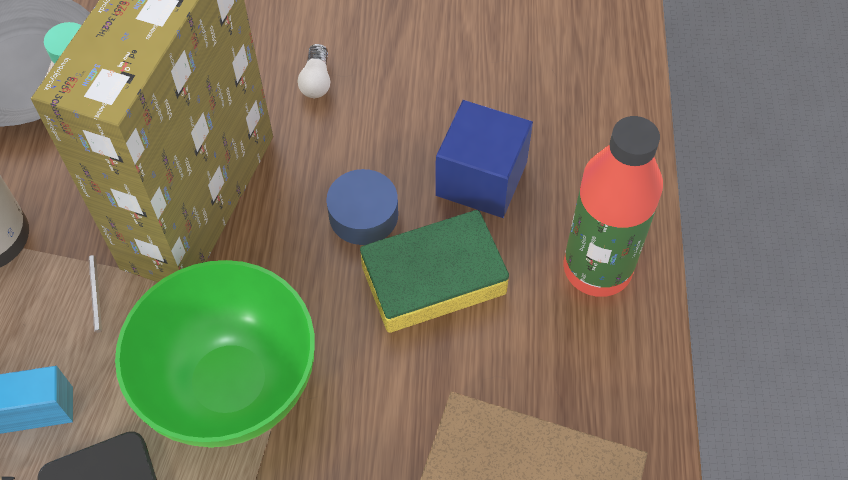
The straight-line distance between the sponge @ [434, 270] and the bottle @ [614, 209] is 150 millimeters.
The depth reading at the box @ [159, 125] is 670 millimeters.
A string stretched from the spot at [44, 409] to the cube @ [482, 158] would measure 360 millimeters.
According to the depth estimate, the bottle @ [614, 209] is 700 millimeters from the camera.
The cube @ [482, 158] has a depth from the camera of 797 millimeters.
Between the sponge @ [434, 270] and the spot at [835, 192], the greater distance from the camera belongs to the spot at [835, 192].
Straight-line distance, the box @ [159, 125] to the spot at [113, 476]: 245 millimeters.
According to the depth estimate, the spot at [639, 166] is 677 millimeters from the camera.
